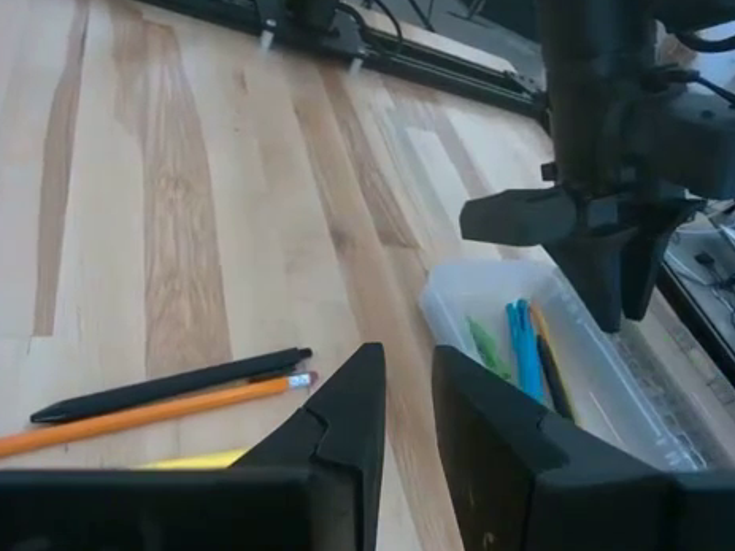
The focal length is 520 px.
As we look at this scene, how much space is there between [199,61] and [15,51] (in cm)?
14.6

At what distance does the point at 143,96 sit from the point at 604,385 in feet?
1.38

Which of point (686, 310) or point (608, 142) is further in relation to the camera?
point (686, 310)

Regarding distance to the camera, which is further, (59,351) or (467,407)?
(59,351)

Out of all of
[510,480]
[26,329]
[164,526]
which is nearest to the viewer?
[164,526]

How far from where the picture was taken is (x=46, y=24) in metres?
0.41

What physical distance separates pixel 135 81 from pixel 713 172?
40.2cm

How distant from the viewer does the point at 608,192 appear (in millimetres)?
274

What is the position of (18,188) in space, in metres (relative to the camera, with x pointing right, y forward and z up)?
(-0.207, 0.301, 0.052)

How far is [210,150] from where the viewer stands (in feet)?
1.30

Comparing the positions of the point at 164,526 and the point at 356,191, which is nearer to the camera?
the point at 164,526

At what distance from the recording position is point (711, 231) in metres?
3.14

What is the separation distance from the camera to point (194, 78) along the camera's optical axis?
450 mm

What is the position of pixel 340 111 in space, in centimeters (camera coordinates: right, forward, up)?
(-2.7, 52.1, 16.5)

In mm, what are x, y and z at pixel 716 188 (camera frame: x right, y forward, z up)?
(158, 234, 40)

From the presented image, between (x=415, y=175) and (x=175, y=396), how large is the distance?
0.32 meters

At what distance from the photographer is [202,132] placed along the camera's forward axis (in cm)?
40.8

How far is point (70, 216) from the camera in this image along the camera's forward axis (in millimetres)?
305

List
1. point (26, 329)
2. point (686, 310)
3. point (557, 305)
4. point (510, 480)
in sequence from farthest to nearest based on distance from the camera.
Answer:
point (686, 310), point (557, 305), point (26, 329), point (510, 480)

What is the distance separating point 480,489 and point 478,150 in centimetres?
56.6

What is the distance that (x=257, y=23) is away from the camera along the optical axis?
53.6 centimetres

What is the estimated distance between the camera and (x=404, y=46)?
670mm

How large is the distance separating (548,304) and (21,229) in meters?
0.38
